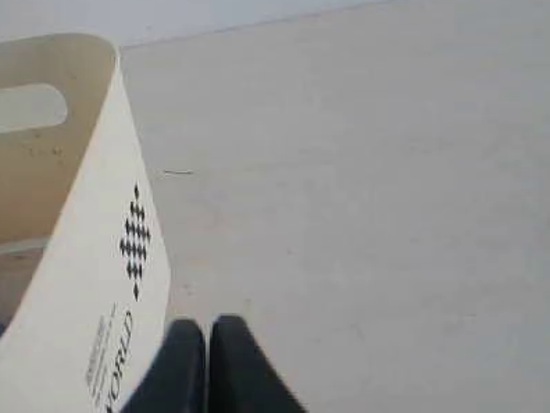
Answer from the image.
Query: Distance of the surface at (535, 143) from the lens? Use centimetres.
Result: About 44.7 centimeters
Query: Distance of the surface at (407, 17) from the lens? Use centimetres.
Result: About 62.1 centimeters
Query: Distance of the surface at (464, 356) from the lens? Use centimetres.
Result: About 32.7 centimeters
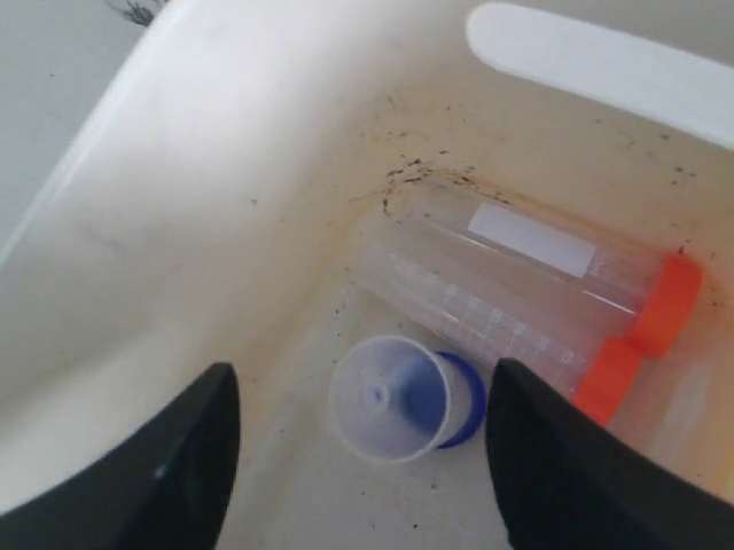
Query: Distance of the surface at (100, 54) from the lens? Use centimetres.
Result: About 31.2 centimeters
Query: Distance of the surface at (118, 52) from the lens? Use centimetres.
Result: About 30.9 centimeters
Query: Distance of the surface at (604, 493) from the lens? Use centimetres.
Result: About 7.3 centimeters
